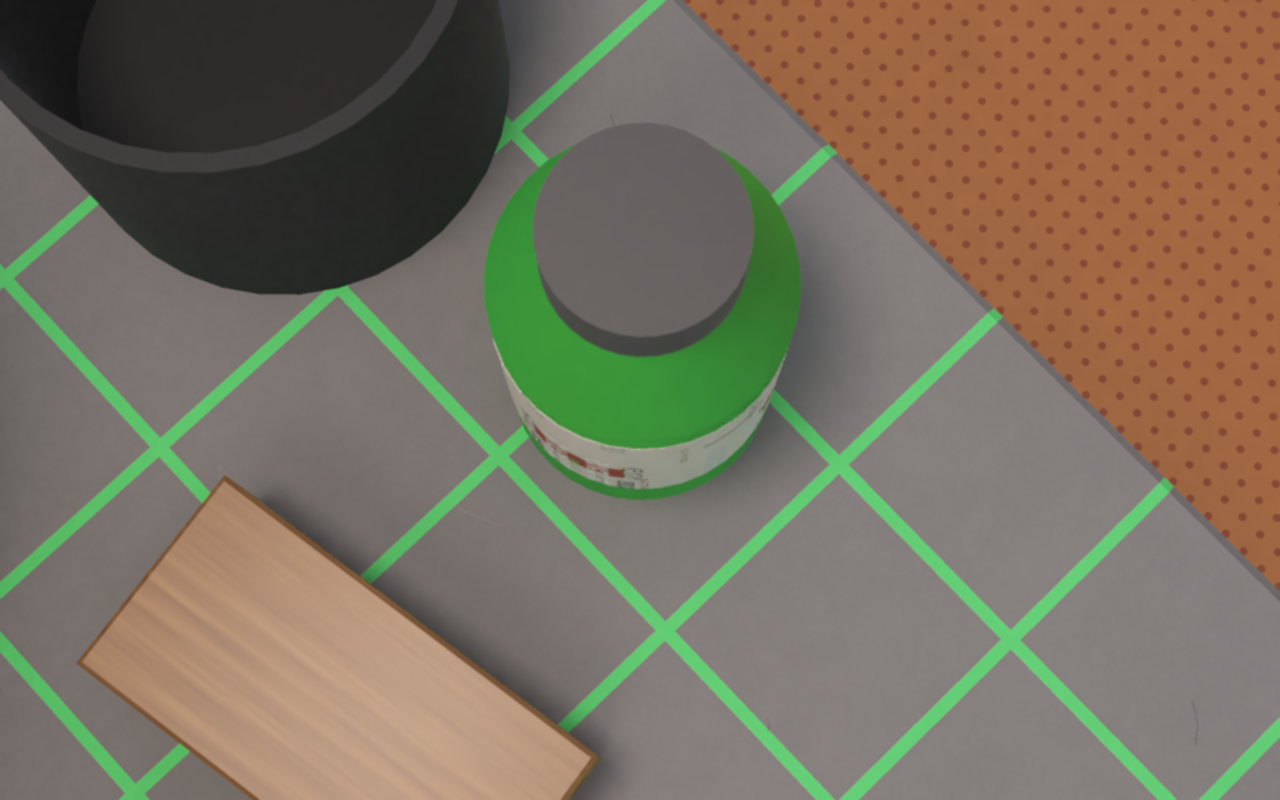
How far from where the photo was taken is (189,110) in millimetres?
366

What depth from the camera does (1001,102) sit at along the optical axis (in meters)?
1.24

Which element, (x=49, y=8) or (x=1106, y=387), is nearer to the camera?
(x=49, y=8)

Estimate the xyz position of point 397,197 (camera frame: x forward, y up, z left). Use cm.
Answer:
(33.1, 3.4, 4.1)

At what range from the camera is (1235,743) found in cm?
34.9

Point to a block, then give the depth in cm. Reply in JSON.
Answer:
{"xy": [316, 676], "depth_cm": 31.9}

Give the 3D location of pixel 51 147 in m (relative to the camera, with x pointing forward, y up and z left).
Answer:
(0.302, 0.039, 0.090)

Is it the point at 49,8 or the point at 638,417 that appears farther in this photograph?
the point at 49,8

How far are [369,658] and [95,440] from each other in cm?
7.5

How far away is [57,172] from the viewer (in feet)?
1.21

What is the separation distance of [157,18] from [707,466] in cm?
13.6

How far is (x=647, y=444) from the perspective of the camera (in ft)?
0.97

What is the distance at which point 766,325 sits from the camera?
11.29 inches

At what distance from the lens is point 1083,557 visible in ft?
1.16

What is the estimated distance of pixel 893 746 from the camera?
348 millimetres

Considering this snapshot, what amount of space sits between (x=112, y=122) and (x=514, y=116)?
74 millimetres

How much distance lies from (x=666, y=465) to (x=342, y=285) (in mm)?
81

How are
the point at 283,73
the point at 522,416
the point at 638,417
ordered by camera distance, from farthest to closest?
1. the point at 283,73
2. the point at 522,416
3. the point at 638,417
